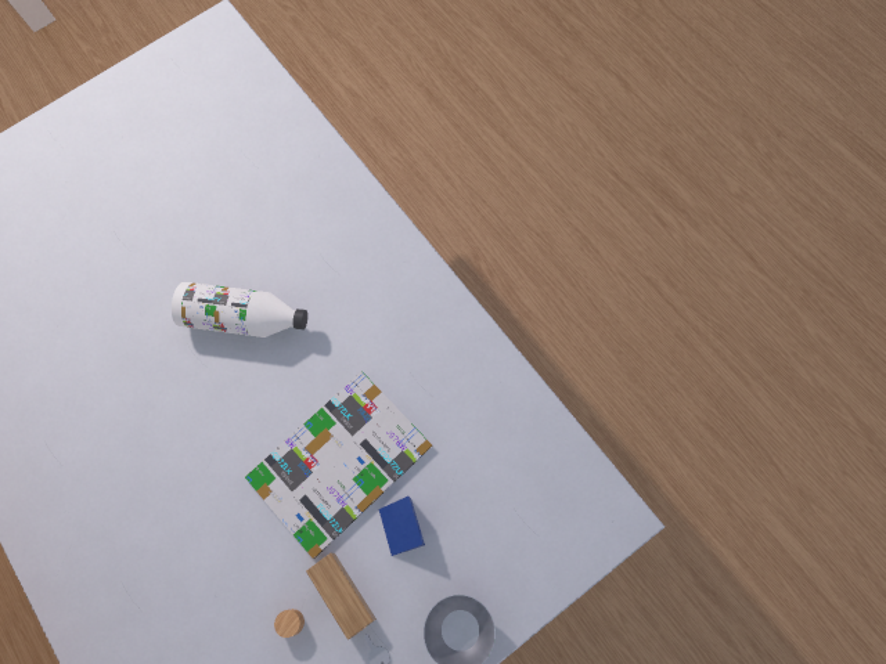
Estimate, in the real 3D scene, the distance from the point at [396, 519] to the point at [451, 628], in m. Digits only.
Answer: 0.16
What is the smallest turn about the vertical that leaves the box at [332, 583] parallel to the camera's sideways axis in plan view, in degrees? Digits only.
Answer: 54
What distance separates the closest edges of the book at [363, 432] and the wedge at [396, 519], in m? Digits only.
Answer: 0.01
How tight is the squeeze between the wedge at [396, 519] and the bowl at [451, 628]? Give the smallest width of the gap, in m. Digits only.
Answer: 0.07
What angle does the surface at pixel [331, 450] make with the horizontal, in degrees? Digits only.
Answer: 0
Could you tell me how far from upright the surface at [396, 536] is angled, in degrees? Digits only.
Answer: 49
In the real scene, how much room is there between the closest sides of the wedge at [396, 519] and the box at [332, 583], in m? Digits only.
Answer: 0.06
